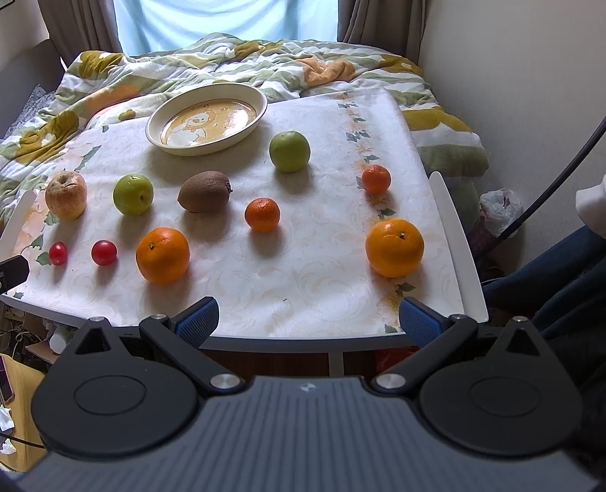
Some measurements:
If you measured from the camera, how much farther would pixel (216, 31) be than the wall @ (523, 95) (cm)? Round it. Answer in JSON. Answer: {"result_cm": 69}
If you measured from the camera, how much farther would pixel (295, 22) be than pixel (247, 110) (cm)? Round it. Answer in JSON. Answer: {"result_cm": 83}
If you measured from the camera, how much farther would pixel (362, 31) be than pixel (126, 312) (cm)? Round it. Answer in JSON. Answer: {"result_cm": 94}
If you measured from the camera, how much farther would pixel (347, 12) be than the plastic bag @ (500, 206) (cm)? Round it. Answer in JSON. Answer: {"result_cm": 44}
